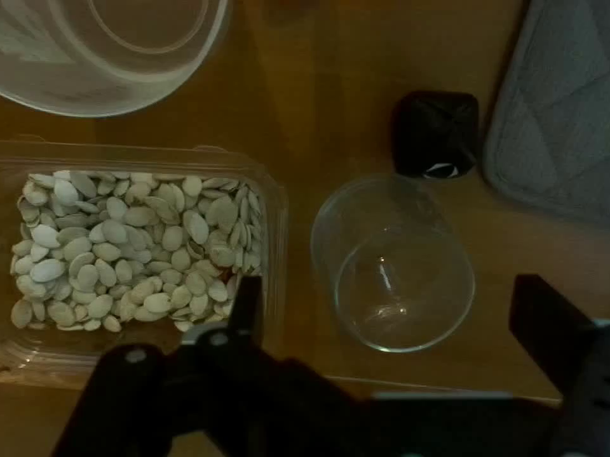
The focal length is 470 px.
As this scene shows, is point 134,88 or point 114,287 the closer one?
point 134,88

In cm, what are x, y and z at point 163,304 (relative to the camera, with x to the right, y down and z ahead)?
(-9.4, 5.1, 31.0)

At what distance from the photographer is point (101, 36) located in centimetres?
28.8

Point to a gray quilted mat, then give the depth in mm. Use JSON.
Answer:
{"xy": [604, 127], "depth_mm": 315}

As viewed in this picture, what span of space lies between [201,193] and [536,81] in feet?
0.756

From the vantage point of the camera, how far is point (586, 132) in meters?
0.316

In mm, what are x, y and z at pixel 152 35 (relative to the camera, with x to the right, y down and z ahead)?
(-95, -121, 291)

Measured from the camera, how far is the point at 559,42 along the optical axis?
11.75 inches

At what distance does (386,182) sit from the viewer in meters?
0.312

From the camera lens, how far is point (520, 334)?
155 millimetres

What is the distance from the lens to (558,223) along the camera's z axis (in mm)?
341

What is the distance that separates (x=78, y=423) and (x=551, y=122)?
12.82 inches

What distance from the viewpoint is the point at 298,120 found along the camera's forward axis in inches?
12.38

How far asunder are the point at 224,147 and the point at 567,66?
0.230 metres

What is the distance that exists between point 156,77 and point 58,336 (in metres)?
0.183

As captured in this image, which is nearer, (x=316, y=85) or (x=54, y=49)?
(x=54, y=49)

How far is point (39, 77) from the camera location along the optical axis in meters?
0.218

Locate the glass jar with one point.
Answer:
[404, 286]
